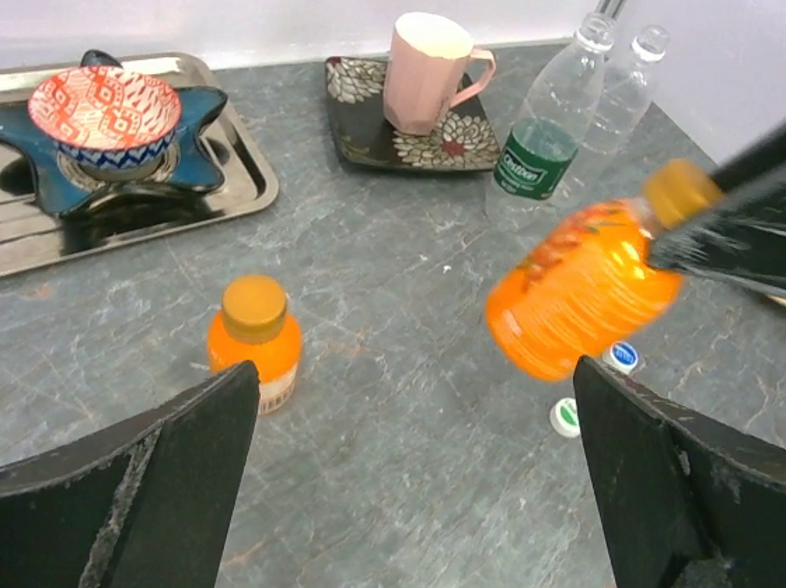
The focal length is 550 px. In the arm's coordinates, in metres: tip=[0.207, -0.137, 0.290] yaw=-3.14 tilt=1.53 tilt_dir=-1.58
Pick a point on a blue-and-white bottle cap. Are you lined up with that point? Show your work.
Blue-and-white bottle cap: pixel (628, 360)
Where the gripper would land, going straight down: (324, 578)
Gap right in the picture ≈ 0.266 m
Gap up in the picture ≈ 0.199 m
Picture right, in the arm's axes = (cos(yaw), sin(yaw)) = (cos(-3.14), sin(-3.14)) = (-1.000, -0.002)
Picture up, in the arm's axes = (-sin(yaw), cos(yaw)) = (0.002, -1.000)
Move = gap right * picture right + gap up * picture up = 0.266 * (-1.000, -0.002) + 0.199 * (0.002, -1.000) = (-0.266, -0.200) m
Goal = tip + move = (0.207, -0.137) + (-0.266, -0.200) = (-0.059, -0.337) m
Length of the move = sqrt((-0.266)^2 + (-0.200)^2) = 0.333 m
Lined up (within 0.02 m)? 0.333 >= 0.02, so no
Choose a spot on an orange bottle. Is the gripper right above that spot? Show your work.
Orange bottle: pixel (584, 290)
Where the gripper would land, going straight down: (324, 578)
Gap right in the picture ≈ 0.086 m
Gap up in the picture ≈ 0.078 m
Picture right, in the arm's axes = (cos(yaw), sin(yaw)) = (cos(-3.14), sin(-3.14)) = (-1.000, -0.002)
Picture up, in the arm's axes = (-sin(yaw), cos(yaw)) = (0.002, -1.000)
Move = gap right * picture right + gap up * picture up = 0.086 * (-1.000, -0.002) + 0.078 * (0.002, -1.000) = (-0.086, -0.078) m
Goal = tip + move = (0.207, -0.137) + (-0.086, -0.078) = (0.121, -0.215) m
Length of the move = sqrt((-0.086)^2 + (-0.078)^2) = 0.116 m
Lined up (within 0.02 m)? 0.116 >= 0.02, so no
